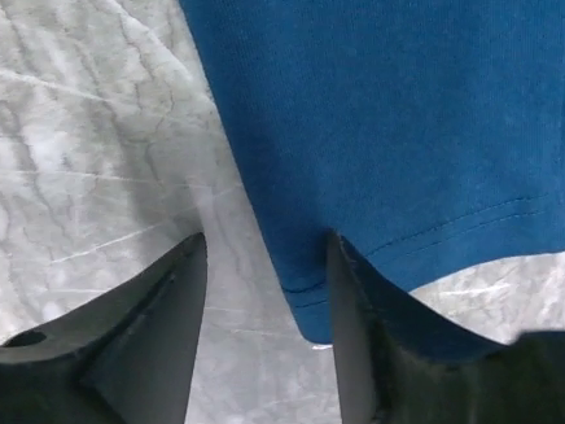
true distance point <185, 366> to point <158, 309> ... 29 mm
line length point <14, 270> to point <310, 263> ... 85 mm
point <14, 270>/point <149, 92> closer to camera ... point <149, 92>
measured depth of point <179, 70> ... 118 mm
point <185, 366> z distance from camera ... 117 mm
